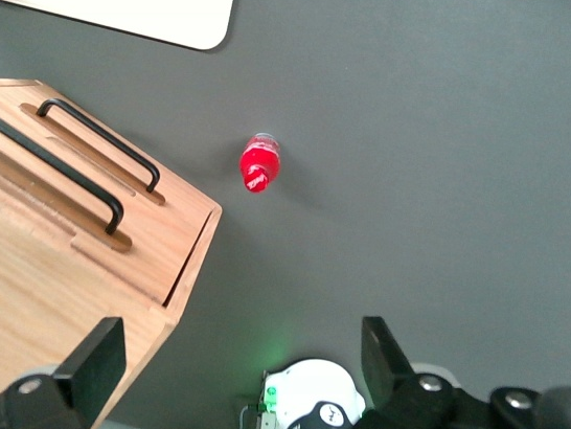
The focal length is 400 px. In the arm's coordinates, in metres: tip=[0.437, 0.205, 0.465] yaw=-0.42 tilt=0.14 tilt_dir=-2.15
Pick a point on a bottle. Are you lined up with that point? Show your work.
Bottle: at (260, 158)
Spot straight below the gripper: (263, 152)
Error right in the picture ≈ -0.003 m
Error up in the picture ≈ -0.005 m
Picture right, in the arm's axes = (cos(yaw), sin(yaw)) = (cos(-0.42), sin(-0.42)) = (0.913, -0.408)
Picture up, in the arm's axes = (-sin(yaw), cos(yaw)) = (0.408, 0.913)
Move = error right * picture right + error up * picture up = -0.003 * (0.913, -0.408) + (-0.005) * (0.408, 0.913) = (-0.005, -0.003) m
Target = tip + move = (0.437, 0.205) + (-0.005, -0.003) = (0.432, 0.202) m
Distance to move = sqrt((-0.005)^2 + (-0.003)^2) = 0.006 m
Lined up (within 0.02 m)? 0.006 < 0.02, so yes
